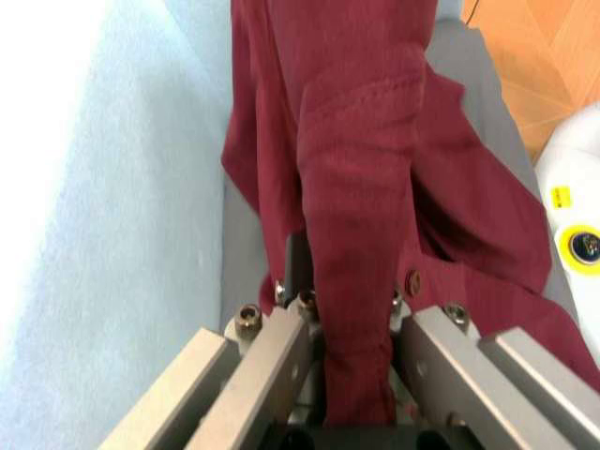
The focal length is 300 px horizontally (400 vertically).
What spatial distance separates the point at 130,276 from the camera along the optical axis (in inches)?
17.51

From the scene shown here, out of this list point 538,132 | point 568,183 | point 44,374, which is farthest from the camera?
point 538,132

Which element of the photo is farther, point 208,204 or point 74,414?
point 208,204

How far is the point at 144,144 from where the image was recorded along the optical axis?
510mm

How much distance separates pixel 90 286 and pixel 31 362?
87 mm

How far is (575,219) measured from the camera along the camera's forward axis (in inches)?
23.79

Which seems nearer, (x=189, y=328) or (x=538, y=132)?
(x=189, y=328)

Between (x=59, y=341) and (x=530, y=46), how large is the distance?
1.363 meters

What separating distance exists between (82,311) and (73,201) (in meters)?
0.104

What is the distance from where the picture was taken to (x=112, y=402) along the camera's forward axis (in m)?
0.384

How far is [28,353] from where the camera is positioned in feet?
1.022

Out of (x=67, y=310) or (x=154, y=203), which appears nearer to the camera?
(x=67, y=310)

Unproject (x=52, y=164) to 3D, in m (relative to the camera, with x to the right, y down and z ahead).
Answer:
(-0.297, -0.057, 0.365)

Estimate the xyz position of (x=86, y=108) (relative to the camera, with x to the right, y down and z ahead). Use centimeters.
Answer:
(-29.0, -12.3, 41.6)

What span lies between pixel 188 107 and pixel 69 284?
0.378 meters

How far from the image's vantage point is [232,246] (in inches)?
26.58

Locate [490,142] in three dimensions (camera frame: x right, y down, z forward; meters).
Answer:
(0.337, -0.110, 0.523)

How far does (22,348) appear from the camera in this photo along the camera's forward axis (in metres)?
0.308

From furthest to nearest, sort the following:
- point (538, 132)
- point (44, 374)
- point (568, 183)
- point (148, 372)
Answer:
point (538, 132) > point (568, 183) > point (148, 372) > point (44, 374)

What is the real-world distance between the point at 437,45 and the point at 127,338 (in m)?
0.691

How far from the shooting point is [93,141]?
418mm

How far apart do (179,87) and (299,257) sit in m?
0.600

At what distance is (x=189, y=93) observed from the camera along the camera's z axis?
655 millimetres
